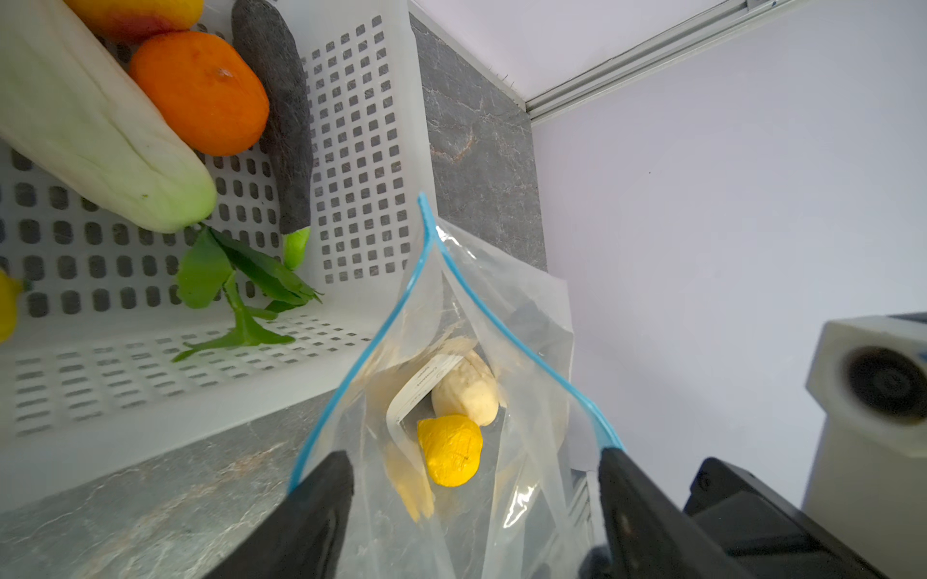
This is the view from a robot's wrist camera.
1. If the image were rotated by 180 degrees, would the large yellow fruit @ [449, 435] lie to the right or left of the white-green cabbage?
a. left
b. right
a. left
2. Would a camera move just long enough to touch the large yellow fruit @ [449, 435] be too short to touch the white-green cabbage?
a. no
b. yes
a. no
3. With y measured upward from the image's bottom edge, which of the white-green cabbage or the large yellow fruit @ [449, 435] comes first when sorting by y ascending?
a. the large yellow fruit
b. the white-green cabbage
a. the large yellow fruit
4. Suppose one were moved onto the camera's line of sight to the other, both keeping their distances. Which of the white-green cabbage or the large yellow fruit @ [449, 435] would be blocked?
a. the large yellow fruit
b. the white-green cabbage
a. the large yellow fruit
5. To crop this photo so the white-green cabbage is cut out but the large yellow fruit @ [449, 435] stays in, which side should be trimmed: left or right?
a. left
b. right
a. left
